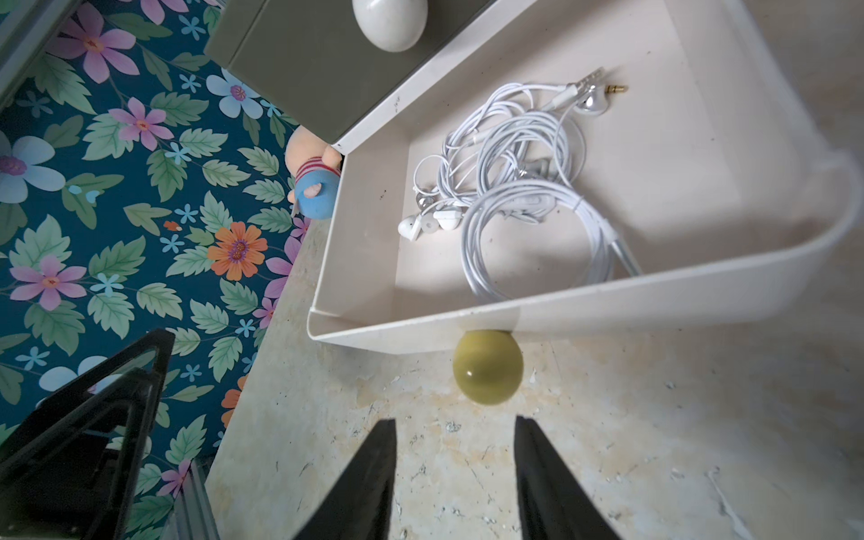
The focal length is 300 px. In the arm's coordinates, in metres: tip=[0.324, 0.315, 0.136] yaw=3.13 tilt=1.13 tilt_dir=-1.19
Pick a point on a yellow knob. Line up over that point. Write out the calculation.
Yellow knob: pixel (487, 367)
Going straight down, the gripper lands at: (581, 443)
Offset right in the picture ≈ 0.008 m (measured parallel to the ground, though from here the point appears left of the landing spot)
Offset up in the picture ≈ 0.021 m
Picture right, in the arm's axes = (cos(yaw), sin(yaw)) = (cos(3.13), sin(3.13)) = (-1.000, 0.012)
Picture up, in the arm's axes = (-sin(yaw), cos(yaw)) = (-0.012, -1.000)
Move = offset right × picture right + offset up × picture up = 0.008 × (-1.000, 0.012) + 0.021 × (-0.012, -1.000) = (-0.008, -0.021) m
Target = tip + move = (0.324, 0.315) + (-0.008, -0.021) = (0.316, 0.294) m
Distance to move = √((-0.008)² + (-0.021)²) = 0.022 m
Lined up to begin with (within 0.02 m)? 0.022 ≥ 0.02, so no
